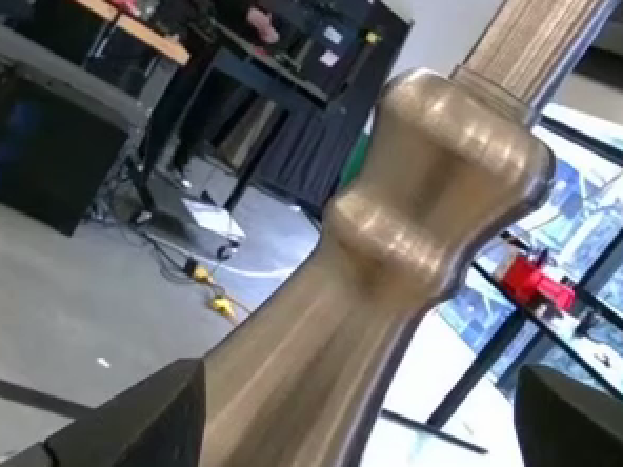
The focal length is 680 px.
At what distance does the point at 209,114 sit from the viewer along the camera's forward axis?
11.632ft

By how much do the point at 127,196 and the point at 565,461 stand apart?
10.651 ft

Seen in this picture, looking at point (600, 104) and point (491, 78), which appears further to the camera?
point (600, 104)

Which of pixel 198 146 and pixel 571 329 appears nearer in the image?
pixel 571 329

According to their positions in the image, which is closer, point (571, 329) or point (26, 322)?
point (26, 322)

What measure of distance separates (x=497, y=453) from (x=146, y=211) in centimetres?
207.3

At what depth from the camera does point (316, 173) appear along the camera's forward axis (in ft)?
15.68

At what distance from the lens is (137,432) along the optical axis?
3.00 inches

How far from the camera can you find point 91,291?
7.726ft

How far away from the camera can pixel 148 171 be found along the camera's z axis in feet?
10.91

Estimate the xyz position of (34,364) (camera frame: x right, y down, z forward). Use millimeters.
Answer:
(-755, 359, 1815)

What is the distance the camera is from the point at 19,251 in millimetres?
2308

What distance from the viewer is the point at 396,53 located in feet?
15.34

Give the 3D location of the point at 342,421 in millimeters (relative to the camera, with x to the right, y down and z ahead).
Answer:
(6, 40, 141)

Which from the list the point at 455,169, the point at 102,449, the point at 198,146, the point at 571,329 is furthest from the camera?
the point at 198,146

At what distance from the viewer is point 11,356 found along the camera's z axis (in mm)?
1796

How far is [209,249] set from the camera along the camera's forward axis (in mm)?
3299

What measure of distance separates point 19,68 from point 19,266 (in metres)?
0.75

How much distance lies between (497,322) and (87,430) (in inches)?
136.72

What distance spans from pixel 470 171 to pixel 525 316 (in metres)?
2.54

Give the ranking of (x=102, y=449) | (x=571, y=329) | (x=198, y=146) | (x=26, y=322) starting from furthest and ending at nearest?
(x=198, y=146)
(x=571, y=329)
(x=26, y=322)
(x=102, y=449)

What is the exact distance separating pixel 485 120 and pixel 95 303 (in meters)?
2.31

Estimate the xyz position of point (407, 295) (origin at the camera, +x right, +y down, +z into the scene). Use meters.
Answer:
(0.019, 0.013, 0.137)
